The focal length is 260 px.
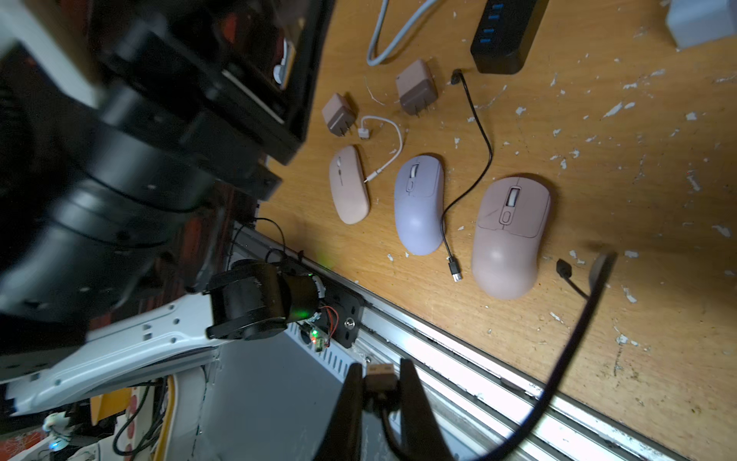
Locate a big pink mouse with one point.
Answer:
(510, 239)

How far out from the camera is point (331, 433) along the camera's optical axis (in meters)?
0.064

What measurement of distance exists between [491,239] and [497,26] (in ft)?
0.645

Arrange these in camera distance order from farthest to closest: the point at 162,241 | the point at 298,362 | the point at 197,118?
the point at 298,362 > the point at 162,241 > the point at 197,118

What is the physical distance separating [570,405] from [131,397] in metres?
0.874

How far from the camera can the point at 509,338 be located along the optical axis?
0.254 m

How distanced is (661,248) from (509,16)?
0.230 metres

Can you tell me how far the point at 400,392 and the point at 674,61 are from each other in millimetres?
309

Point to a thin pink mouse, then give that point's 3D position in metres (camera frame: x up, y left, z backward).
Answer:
(348, 185), at (0.057, 0.034, -0.367)

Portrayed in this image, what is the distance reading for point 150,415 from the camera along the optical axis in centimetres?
57.6

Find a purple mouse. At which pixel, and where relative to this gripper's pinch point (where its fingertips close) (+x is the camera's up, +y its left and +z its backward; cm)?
[418,203], offset (7.7, -4.6, -19.3)

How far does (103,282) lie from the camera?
0.452 ft

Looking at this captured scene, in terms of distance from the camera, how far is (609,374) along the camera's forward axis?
20.9cm

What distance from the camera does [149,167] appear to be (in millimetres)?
116

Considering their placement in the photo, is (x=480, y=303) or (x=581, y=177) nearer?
(x=581, y=177)

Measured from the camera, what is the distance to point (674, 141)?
19.7 centimetres

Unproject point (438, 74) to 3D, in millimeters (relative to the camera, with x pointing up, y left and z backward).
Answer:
(180, -82, -324)

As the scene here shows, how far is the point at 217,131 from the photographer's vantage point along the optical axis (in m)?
0.096

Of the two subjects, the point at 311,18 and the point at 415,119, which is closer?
the point at 311,18

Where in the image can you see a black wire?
[585,316]

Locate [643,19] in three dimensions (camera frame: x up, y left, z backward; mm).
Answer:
(162, -225, -213)
